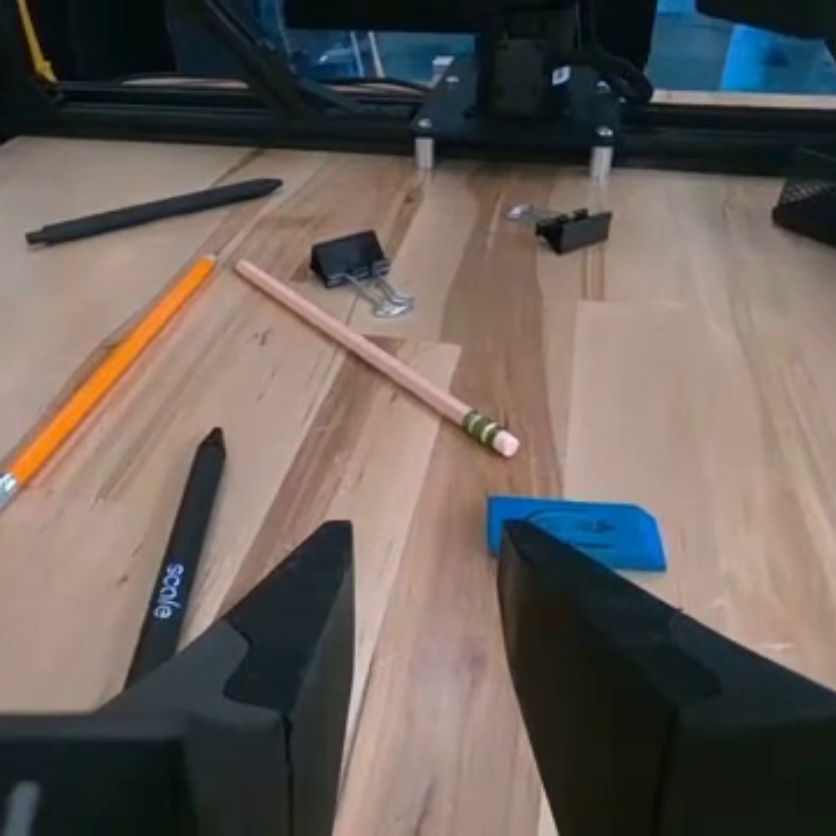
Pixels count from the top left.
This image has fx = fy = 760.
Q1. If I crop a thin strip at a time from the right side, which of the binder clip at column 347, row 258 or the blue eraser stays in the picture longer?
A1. The binder clip.

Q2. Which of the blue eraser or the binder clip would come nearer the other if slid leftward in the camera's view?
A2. The blue eraser.

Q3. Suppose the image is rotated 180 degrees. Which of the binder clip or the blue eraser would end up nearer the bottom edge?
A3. The binder clip.

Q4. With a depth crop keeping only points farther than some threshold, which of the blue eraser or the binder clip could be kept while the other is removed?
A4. The binder clip.

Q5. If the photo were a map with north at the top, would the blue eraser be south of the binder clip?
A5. Yes.

